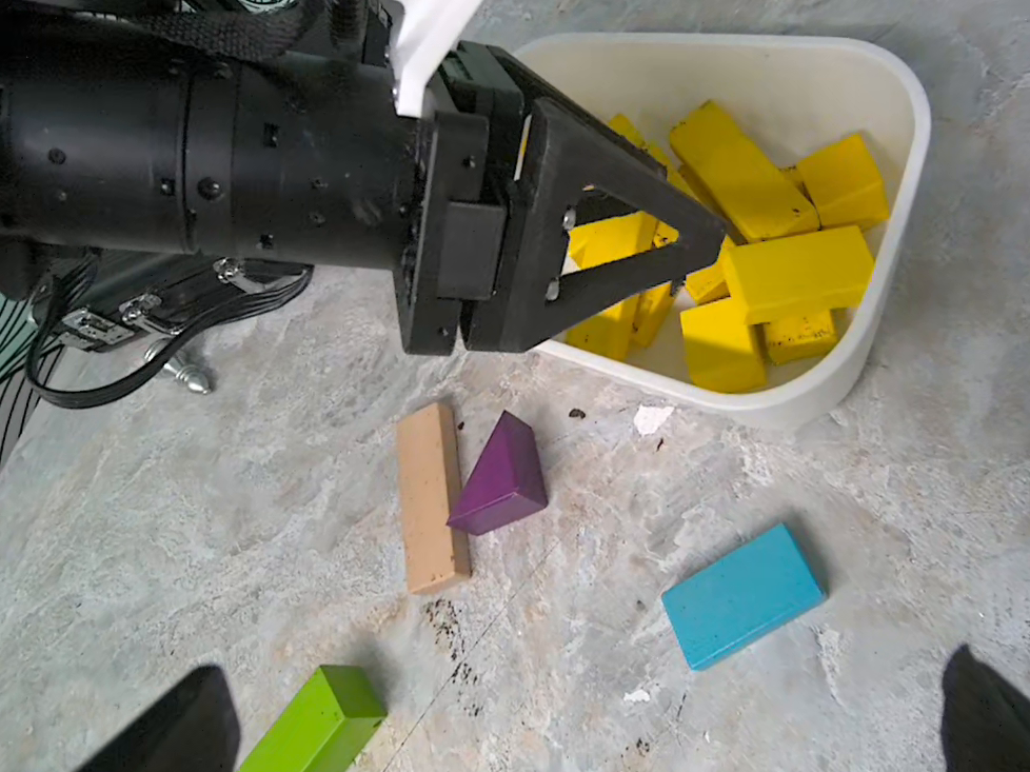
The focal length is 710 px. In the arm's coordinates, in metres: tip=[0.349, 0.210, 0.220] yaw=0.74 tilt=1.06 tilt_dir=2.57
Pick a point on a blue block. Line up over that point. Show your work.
Blue block: pixel (758, 586)
Going straight down, the gripper lands at: (815, 744)
Offset right in the picture ≈ -0.011 m
Offset up in the picture ≈ 0.050 m
Picture right, in the arm's axes = (cos(yaw), sin(yaw)) = (cos(0.74), sin(0.74)) = (0.738, 0.674)
Picture up, in the arm's axes = (-sin(yaw), cos(yaw)) = (-0.674, 0.738)
Move = offset right * picture right + offset up * picture up = -0.011 * (0.738, 0.674) + 0.050 * (-0.674, 0.738) = (-0.042, 0.029) m
Target = tip + move = (0.349, 0.210) + (-0.042, 0.029) = (0.307, 0.239) m
Length of the move = sqrt((-0.042)^2 + 0.029^2) = 0.051 m
Lined up to begin with (within 0.02 m)? 0.051 >= 0.02, so no
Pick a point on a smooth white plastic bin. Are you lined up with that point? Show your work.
Smooth white plastic bin: pixel (808, 90)
Going straight down, the gripper lands at: (815, 744)
Offset right in the picture ≈ 0.044 m
Offset up in the picture ≈ 0.248 m
Picture right, in the arm's axes = (cos(yaw), sin(yaw)) = (cos(0.74), sin(0.74)) = (0.738, 0.674)
Picture up, in the arm's axes = (-sin(yaw), cos(yaw)) = (-0.674, 0.738)
Move = offset right * picture right + offset up * picture up = 0.044 * (0.738, 0.674) + 0.248 * (-0.674, 0.738) = (-0.135, 0.213) m
Target = tip + move = (0.349, 0.210) + (-0.135, 0.213) = (0.214, 0.423) m
Length of the move = sqrt((-0.135)^2 + 0.213^2) = 0.252 m
Lined up (within 0.02 m)? 0.252 >= 0.02, so no
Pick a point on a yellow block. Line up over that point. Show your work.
Yellow block: pixel (800, 274)
Going straight down, the gripper lands at: (815, 744)
Offset right in the picture ≈ 0.025 m (measured in the arm's xy plane; from this camera angle, the point appears left of the landing spot)
Offset up in the picture ≈ 0.164 m
Picture right, in the arm's axes = (cos(yaw), sin(yaw)) = (cos(0.74), sin(0.74)) = (0.738, 0.674)
Picture up, in the arm's axes = (-sin(yaw), cos(yaw)) = (-0.674, 0.738)
Move = offset right * picture right + offset up * picture up = 0.025 * (0.738, 0.674) + 0.164 * (-0.674, 0.738) = (-0.092, 0.138) m
Target = tip + move = (0.349, 0.210) + (-0.092, 0.138) = (0.257, 0.348) m
Length of the move = sqrt((-0.092)^2 + 0.138^2) = 0.166 m
Lined up to begin with (within 0.02 m)? 0.166 >= 0.02, so no
